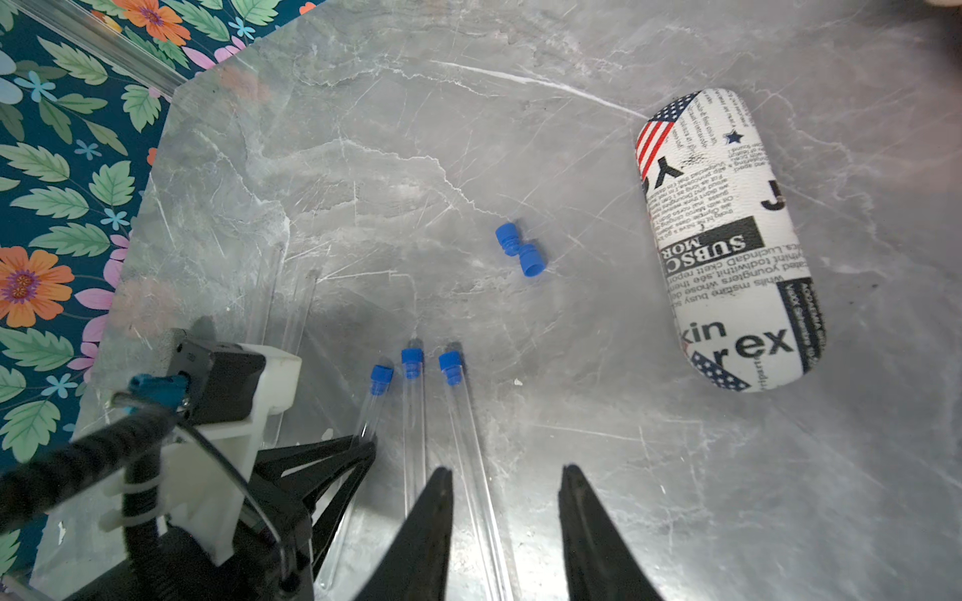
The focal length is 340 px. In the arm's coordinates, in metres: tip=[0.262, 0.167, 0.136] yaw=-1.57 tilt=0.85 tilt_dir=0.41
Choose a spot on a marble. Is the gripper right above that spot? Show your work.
Marble: pixel (625, 468)
Spot straight below the gripper: (584, 442)
Gap right in the picture: about 0.022 m
Gap up in the picture: about -0.012 m
Picture right, in the arm's axes = (cos(yaw), sin(yaw)) = (cos(-1.57), sin(-1.57)) = (0.001, -1.000)
Picture up, in the arm's axes = (-sin(yaw), cos(yaw)) = (1.000, 0.001)
Move = gap right * picture right + gap up * picture up = 0.022 * (0.001, -1.000) + (-0.012) * (1.000, 0.001) = (-0.012, -0.022) m
Goal = tip + move = (0.262, 0.167) + (-0.012, -0.022) = (0.250, 0.145) m
Length of the move = sqrt((-0.012)^2 + (-0.022)^2) = 0.025 m
Lined up (within 0.02 m)? 0.025 >= 0.02, so no
